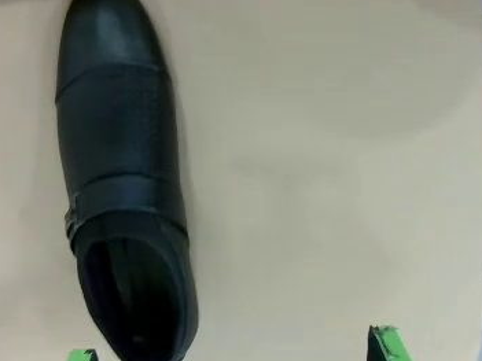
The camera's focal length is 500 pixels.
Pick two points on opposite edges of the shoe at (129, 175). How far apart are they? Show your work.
Physical span: about 7.5 cm
Opposite edges: (66, 183), (179, 170)
Apparent span = sqrt((179 - 66)^2 + (183 - 170)^2) = 114 px
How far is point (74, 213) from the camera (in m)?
0.299
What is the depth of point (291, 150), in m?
0.374
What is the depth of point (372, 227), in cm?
39.2
